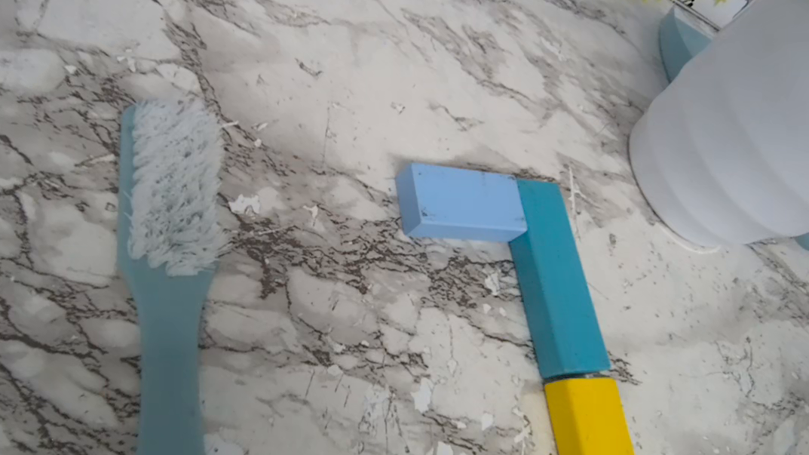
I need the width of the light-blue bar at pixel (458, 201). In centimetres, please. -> 3.1 centimetres.
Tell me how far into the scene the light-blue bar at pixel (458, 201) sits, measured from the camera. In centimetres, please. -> 23.2 centimetres.
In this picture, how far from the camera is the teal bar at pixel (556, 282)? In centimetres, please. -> 23.7 centimetres.
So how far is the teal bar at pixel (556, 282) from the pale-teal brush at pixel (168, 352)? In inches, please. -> 6.8 inches.
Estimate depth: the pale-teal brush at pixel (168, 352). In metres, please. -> 0.171 metres.
